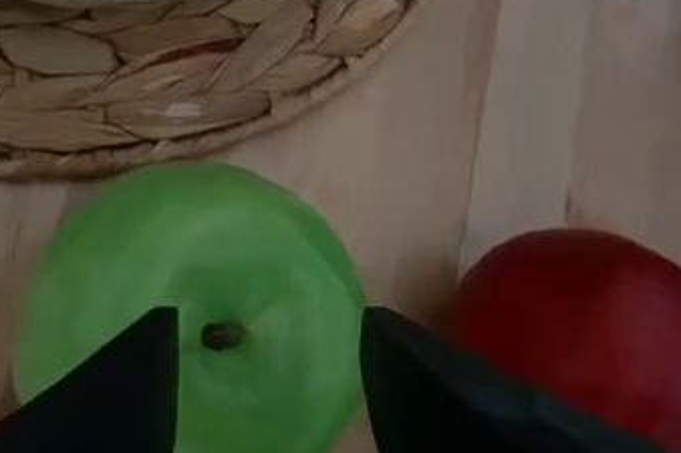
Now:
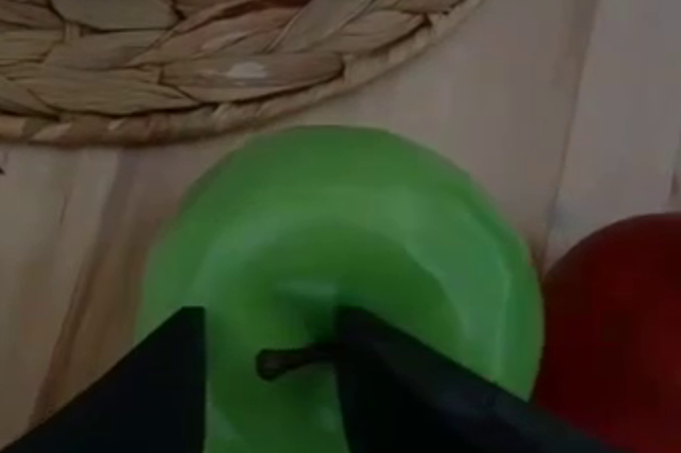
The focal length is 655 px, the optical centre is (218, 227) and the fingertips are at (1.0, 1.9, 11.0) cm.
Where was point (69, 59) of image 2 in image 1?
[19, 101]
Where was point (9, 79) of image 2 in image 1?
out of view
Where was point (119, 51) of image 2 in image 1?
[66, 93]
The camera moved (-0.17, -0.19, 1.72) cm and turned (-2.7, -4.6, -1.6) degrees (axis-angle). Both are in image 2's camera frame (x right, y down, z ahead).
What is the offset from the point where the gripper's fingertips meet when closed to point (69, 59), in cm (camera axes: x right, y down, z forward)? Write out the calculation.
Same point in image 1: (19, 101)
Lens distortion: small
With the camera's turn undone = (19, 101) rotated by (2.7, 4.6, 1.6) degrees = (77, 67)
Parallax in x = 77 - 69 = 8 px, too small to triangulate
Depth: about 16.5 cm
Right of the camera = (x - centre x) * depth / focal length = (69 - 218) * 16.5 / 655 = -3.8 cm
Down from the camera = (y - centre y) * depth / focal length = (59 - 227) * 16.5 / 655 = -4.2 cm
From the fingertips = (right, down, depth) - fingertips = (-3.8, -4.2, 16.5) - (1.0, 1.9, 11.0) = (-4.8, -6.1, 5.5) cm
Would closing now pinch that exact spot? no
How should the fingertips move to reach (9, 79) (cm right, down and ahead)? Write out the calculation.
Same point in image 1: out of view, so can't triangulate
Depth: about 16.0 cm
Right of the camera = (x - centre x) * depth / focal length = (9 - 218) * 16.0 / 655 = -5.1 cm
Down from the camera = (y - centre y) * depth / focal length = (79 - 227) * 16.0 / 655 = -3.6 cm
From the fingertips = (right, down, depth) - fingertips = (-5.1, -3.6, 16.0) - (1.0, 1.9, 11.0) = (-6.1, -5.5, 5.0) cm
Would closing now pinch that exact spot? no
